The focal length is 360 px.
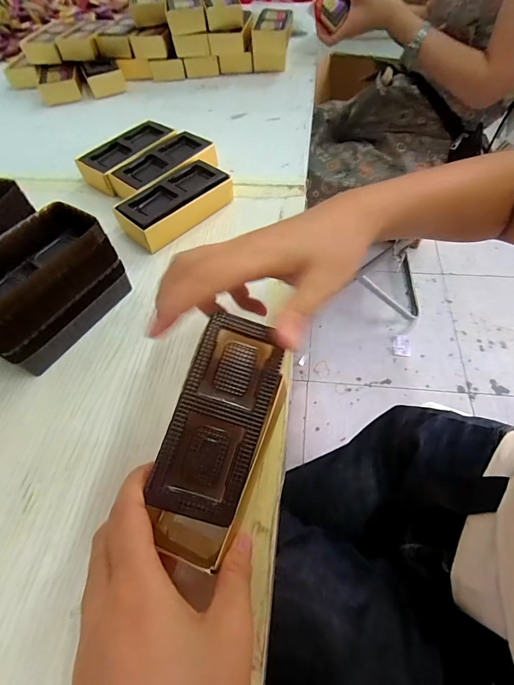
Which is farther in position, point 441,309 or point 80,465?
point 441,309

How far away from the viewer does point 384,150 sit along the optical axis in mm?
729

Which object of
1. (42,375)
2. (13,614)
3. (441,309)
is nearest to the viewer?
(13,614)

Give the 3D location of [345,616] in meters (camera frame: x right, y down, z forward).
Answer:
(0.067, 0.204, 0.292)

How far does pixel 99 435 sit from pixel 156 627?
152mm

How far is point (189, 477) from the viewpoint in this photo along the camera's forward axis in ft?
0.689

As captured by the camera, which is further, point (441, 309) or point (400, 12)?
point (441, 309)

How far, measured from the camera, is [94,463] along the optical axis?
269 millimetres

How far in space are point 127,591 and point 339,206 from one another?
226 millimetres

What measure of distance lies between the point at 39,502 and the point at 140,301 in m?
0.169

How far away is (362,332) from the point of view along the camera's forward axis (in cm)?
113.5

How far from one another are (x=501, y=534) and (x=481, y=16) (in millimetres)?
790

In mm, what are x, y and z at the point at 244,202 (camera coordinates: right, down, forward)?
(-14, -160, 402)

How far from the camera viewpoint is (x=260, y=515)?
0.239 meters

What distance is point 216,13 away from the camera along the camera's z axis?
0.511 metres

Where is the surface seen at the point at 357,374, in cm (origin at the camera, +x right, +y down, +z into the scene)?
(29.9, 9.1, 107.8)

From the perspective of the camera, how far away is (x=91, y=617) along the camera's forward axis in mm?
172

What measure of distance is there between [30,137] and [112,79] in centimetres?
16.1

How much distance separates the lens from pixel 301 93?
54.1cm

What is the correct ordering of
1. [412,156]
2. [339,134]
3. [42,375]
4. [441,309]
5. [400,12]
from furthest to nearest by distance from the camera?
[441,309]
[339,134]
[412,156]
[400,12]
[42,375]

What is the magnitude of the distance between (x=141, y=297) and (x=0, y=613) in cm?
22.8

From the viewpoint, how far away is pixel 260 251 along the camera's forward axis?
0.637 feet

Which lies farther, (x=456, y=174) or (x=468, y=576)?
(x=468, y=576)
